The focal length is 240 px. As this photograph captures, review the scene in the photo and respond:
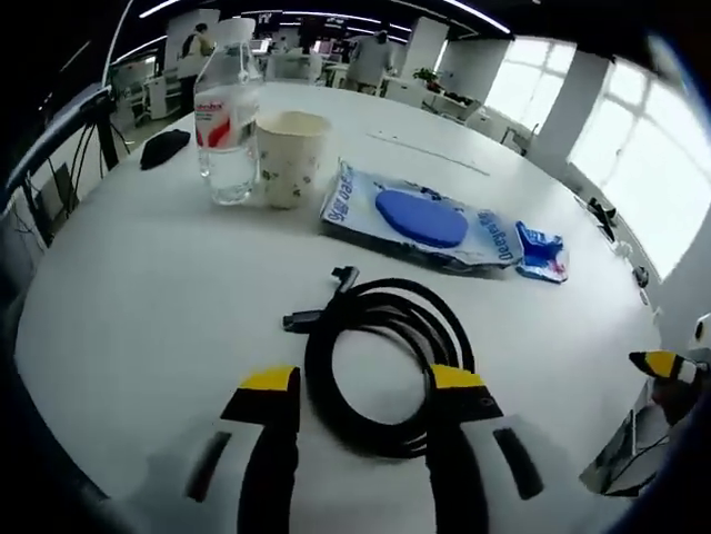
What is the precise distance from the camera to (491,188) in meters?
0.394

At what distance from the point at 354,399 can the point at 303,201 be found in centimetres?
17.6

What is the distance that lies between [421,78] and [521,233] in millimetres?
3596

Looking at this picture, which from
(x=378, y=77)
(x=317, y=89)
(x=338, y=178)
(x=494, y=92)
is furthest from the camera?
(x=494, y=92)

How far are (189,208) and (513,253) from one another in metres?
0.346

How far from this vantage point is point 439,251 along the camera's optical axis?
209 millimetres

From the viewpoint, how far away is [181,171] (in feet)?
0.718

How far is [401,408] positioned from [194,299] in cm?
15.7

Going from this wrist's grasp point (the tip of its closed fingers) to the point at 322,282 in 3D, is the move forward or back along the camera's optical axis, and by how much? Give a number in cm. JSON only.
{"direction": "forward", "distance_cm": 4.7}

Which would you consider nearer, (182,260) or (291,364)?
(291,364)

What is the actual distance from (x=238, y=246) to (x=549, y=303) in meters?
0.346

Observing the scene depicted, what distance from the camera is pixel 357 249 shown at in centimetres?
20.0

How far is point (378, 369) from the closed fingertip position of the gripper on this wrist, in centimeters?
2.5

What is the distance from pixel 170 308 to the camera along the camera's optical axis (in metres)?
0.123

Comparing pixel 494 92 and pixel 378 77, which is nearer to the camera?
pixel 378 77

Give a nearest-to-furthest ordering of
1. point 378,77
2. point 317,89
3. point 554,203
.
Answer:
1. point 554,203
2. point 317,89
3. point 378,77

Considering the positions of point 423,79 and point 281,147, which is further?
point 423,79

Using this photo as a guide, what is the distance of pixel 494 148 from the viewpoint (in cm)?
73.0

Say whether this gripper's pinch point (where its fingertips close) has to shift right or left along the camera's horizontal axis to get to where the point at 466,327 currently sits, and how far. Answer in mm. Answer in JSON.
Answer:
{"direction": "right", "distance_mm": 87}

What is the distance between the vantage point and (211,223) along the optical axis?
180 mm

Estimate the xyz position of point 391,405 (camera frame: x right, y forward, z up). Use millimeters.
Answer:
(18, 125, -86)

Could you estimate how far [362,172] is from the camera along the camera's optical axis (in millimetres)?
263

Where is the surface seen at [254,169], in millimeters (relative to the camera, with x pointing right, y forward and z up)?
(-102, 192, 90)

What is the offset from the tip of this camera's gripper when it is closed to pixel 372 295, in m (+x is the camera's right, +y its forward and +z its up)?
(0.009, 0.030, 0.030)

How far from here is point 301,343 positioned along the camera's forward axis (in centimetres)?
13.8

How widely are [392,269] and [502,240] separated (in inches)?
5.63

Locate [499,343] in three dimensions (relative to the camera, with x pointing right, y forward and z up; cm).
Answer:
(11.9, 17.1, -6.8)
